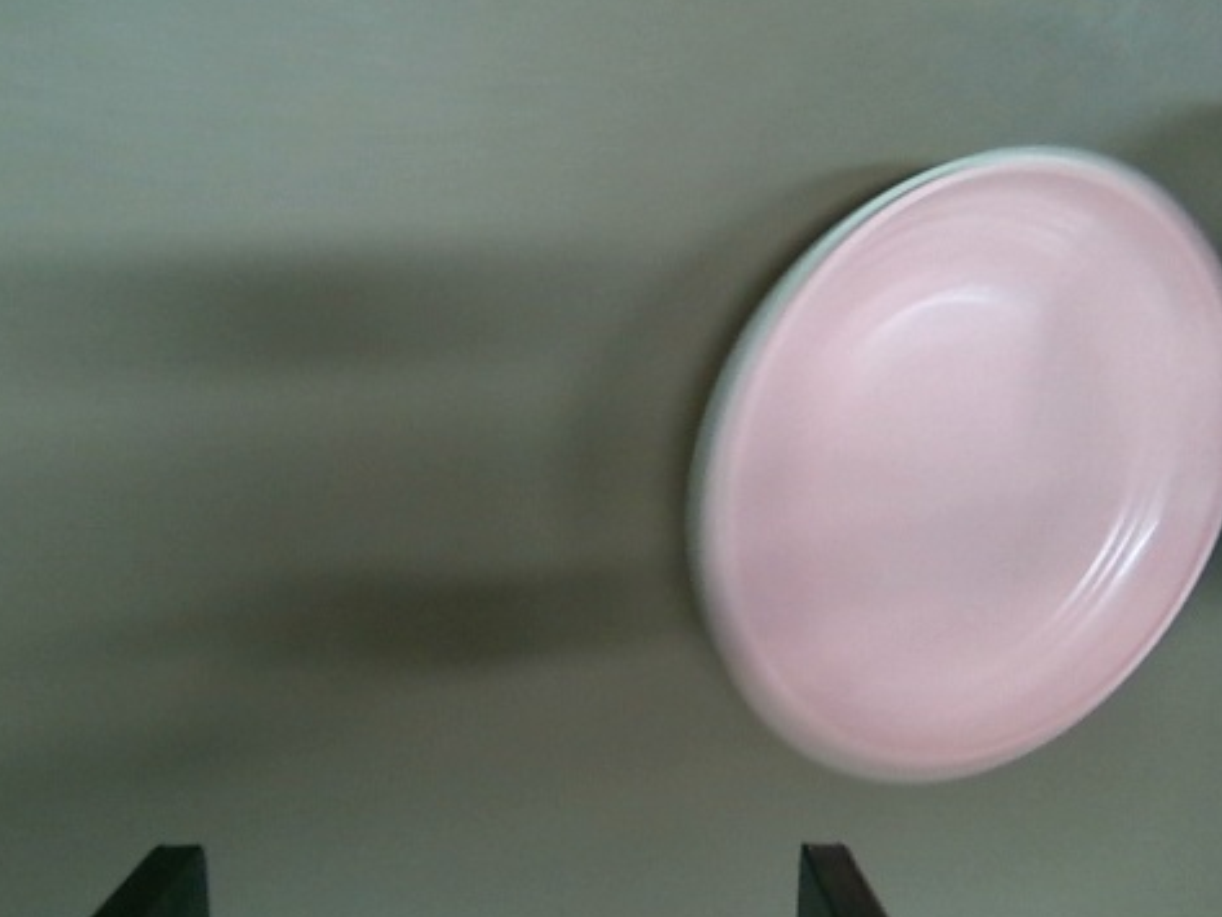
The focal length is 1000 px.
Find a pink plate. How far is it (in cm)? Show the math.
Pixel: (975, 466)
Endpoints: (740, 691), (1200, 231)
Apparent span = sqrt((1200 - 740)^2 + (691 - 231)^2) = 651 px
Actual span: about 20.0 cm
Depth = focal length * actual span / apparent span = 1000 * 20.0 / 651 = 30.7 cm
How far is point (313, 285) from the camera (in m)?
0.267
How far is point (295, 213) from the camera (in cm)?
26.0
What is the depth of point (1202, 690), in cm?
40.7
